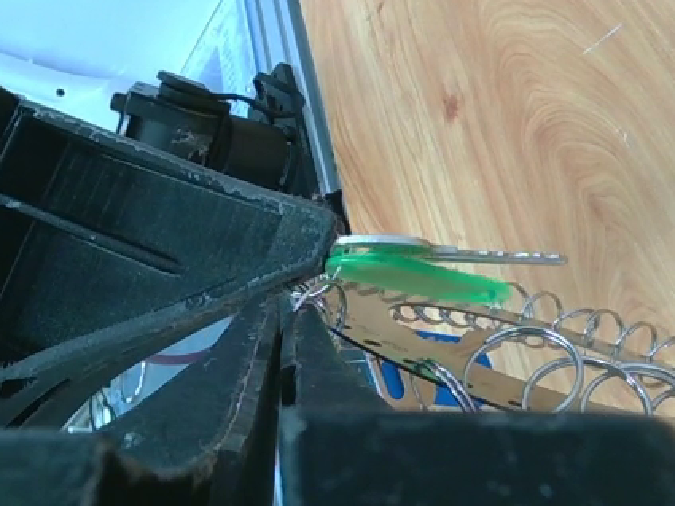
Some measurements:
1. Please tell me the depth of the point at x=575, y=51 as seen from the camera. Report lengths in cm. Answer in JSON.
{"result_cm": 34.4}
2. Please tell me the depth of the point at x=672, y=27 as seen from the camera. Report lengths in cm. Answer in JSON.
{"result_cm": 30.1}
3. Distance from camera: which is greater, the point at x=284, y=99 or the point at x=10, y=118? Answer in JSON.
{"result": "point at x=284, y=99"}
4. Has the point at x=395, y=293 got more than 30 centimetres of space between it and the camera? Answer in JSON.
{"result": false}
5. How much distance separates the camera from the point at x=169, y=279? Report lengths in cm. Answer in JSON.
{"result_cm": 15.9}
6. What depth does the camera see the point at x=159, y=134 at? Report lengths in cm. Answer in JSON.
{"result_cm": 47.6}
